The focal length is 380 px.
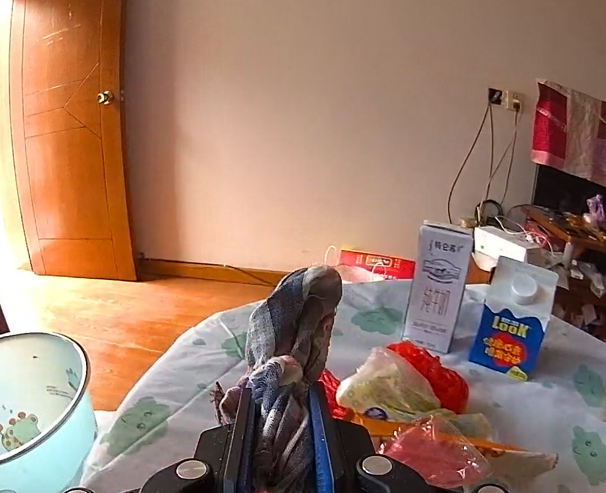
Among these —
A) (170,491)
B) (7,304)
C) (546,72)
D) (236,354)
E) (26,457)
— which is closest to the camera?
(170,491)

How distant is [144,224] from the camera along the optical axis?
1.890 metres

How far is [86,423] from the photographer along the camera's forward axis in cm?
29.4

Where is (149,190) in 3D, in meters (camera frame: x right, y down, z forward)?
(-0.776, -0.305, 1.826)

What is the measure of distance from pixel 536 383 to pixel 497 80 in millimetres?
1574

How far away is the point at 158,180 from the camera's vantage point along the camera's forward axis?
5.915 feet

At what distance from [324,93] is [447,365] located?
1470 millimetres

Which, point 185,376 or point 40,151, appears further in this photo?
point 40,151

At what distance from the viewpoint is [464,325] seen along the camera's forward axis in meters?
0.430

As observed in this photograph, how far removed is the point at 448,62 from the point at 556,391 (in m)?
1.554

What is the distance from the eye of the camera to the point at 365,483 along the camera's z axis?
6.5 centimetres

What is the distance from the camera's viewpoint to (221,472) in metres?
0.070

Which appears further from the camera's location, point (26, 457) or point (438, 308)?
point (438, 308)

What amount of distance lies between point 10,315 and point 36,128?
3.327ft

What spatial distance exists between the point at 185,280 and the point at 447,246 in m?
1.745

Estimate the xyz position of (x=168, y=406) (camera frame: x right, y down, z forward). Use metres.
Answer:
(-0.108, 0.127, 0.272)

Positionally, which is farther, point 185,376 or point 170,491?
point 185,376

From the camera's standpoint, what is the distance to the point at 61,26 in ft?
4.698

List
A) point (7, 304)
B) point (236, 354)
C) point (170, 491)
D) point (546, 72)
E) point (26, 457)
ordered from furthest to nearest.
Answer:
point (7, 304), point (546, 72), point (236, 354), point (26, 457), point (170, 491)

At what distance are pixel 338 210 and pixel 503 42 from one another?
3.785 ft

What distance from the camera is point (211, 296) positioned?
5.771 feet

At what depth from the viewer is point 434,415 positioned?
9.16 inches

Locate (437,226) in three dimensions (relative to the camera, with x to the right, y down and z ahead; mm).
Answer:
(133, -22, 362)
